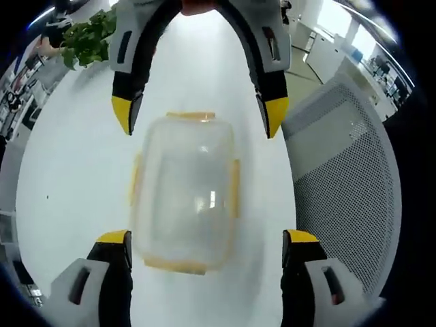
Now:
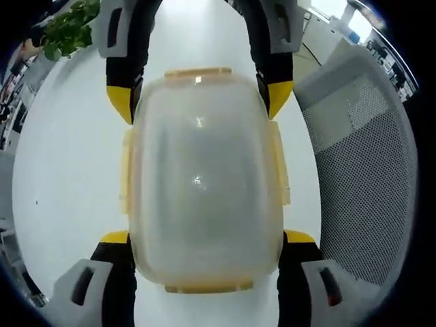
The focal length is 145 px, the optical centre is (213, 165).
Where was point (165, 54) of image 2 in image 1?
[173, 83]
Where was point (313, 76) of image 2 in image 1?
[298, 107]
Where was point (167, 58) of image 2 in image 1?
[174, 87]
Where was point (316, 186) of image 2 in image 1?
[292, 204]
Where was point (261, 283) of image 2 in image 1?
[239, 283]
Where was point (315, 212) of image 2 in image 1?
[291, 226]
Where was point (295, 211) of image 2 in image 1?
[270, 223]
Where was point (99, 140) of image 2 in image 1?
[115, 153]
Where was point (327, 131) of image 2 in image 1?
[308, 156]
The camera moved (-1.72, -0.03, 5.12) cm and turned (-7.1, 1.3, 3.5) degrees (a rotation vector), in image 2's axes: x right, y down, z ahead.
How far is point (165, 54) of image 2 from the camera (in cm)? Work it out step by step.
In image 1: (173, 83)
Lens distortion: too large to triangulate
Estimated depth ~ 22.0 cm
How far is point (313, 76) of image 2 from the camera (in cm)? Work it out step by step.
In image 1: (298, 107)
Lens distortion: too large to triangulate
Estimated depth ~ 16.5 cm
